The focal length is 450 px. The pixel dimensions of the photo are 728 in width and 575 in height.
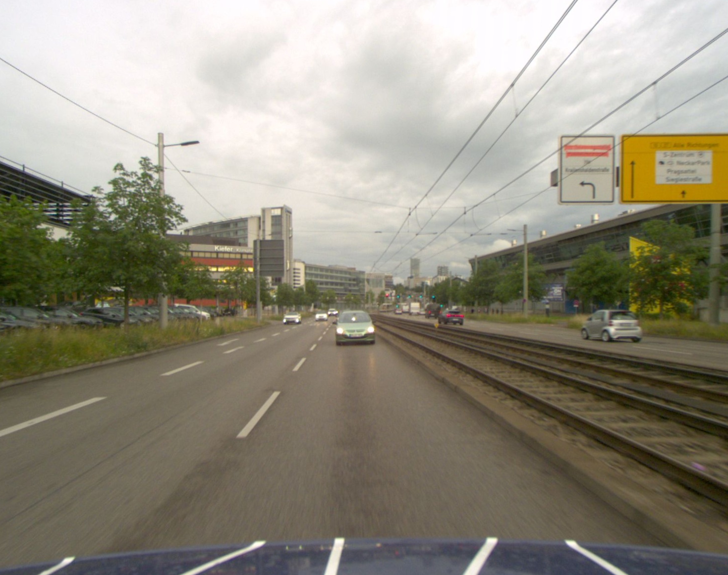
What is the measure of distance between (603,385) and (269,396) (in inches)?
259

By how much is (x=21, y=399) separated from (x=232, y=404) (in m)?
4.94

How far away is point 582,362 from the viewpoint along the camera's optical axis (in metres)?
13.9

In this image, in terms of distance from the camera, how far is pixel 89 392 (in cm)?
976

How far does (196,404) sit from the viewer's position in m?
8.08

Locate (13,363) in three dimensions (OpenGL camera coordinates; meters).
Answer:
(-9.40, -2.03, -11.43)

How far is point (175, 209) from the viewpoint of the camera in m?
21.0

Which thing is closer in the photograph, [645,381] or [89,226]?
[645,381]

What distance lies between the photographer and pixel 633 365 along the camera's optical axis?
39.2ft

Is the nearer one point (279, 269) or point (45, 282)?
point (45, 282)

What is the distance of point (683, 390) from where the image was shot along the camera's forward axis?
9.37m

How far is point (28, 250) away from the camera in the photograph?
11533mm

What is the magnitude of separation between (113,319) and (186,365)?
67.1ft

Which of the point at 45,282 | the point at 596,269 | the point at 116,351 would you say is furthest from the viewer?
the point at 596,269

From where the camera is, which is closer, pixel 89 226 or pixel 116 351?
pixel 116 351

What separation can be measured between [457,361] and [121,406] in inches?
380

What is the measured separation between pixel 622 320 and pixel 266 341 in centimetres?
1717

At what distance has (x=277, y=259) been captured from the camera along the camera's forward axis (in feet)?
151

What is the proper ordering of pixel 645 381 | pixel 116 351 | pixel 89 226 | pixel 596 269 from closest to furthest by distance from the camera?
pixel 645 381 < pixel 116 351 < pixel 89 226 < pixel 596 269

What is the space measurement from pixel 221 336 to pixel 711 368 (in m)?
24.3

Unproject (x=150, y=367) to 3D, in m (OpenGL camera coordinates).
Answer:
(-6.91, -2.59, -14.05)

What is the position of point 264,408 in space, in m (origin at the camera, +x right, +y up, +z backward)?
(-1.74, -2.08, -7.53)

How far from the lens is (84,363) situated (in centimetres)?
1357
